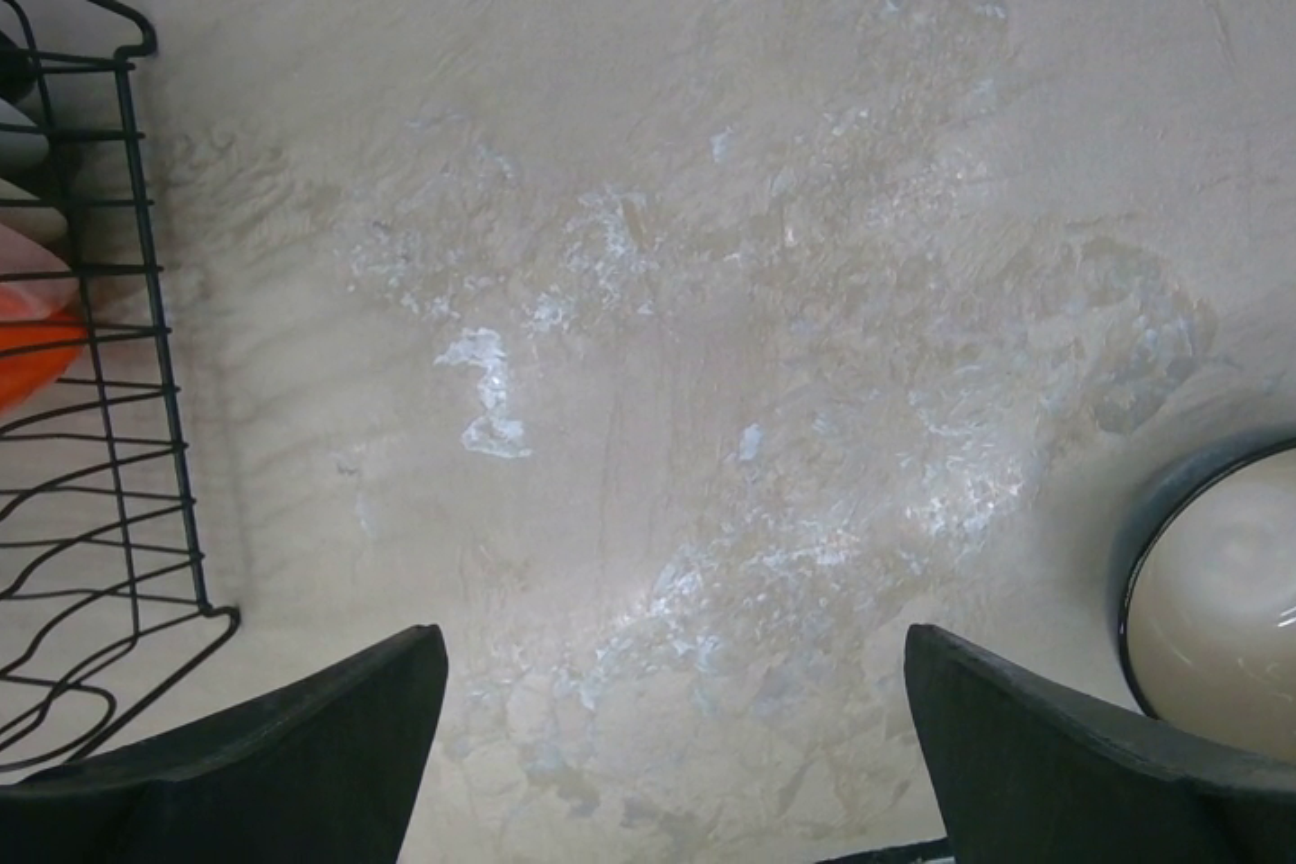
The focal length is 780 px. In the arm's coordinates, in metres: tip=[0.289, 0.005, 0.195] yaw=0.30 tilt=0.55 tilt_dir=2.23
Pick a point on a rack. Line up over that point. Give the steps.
Rack: pixel (67, 621)
Spot straight below the gripper: (765, 431)
Offset right in the image ≈ -0.376 m
Offset up in the image ≈ -0.122 m
Image right, in the arm's axes = (cos(yaw), sin(yaw)) = (cos(0.30), sin(0.30)) = (0.955, 0.296)
Image up, in the arm's axes = (-sin(yaw), cos(yaw)) = (-0.296, 0.955)
Move = offset right · image right + offset up · image up = -0.376 · (0.955, 0.296) + (-0.122) · (-0.296, 0.955) = (-0.323, -0.228) m
Goal = tip + move = (0.289, 0.005) + (-0.323, -0.228) = (-0.034, -0.223) m
Length of the move = √((-0.323)² + (-0.228)²) = 0.395 m
Lined up to begin with (within 0.02 m)? 0.395 ≥ 0.02, so no
